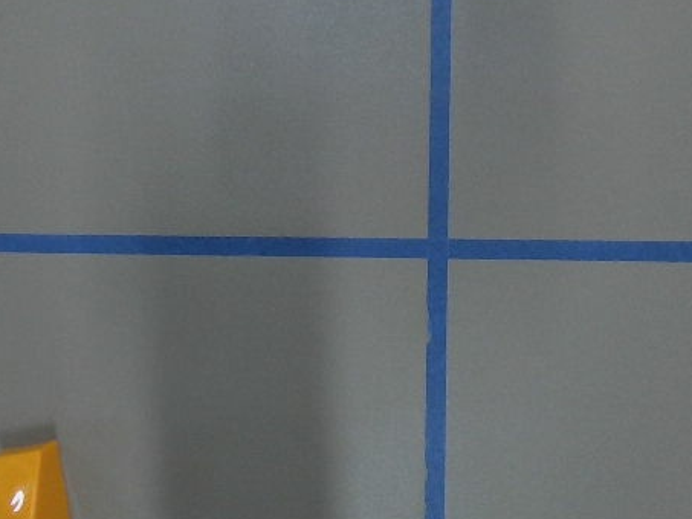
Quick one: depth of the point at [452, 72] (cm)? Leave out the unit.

34.6

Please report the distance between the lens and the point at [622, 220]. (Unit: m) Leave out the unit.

0.344

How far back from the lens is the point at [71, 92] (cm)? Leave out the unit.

35.6

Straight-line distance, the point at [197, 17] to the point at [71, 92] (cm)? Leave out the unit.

7.7

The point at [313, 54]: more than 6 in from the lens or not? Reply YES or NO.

YES

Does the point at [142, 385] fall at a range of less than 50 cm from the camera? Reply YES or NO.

YES

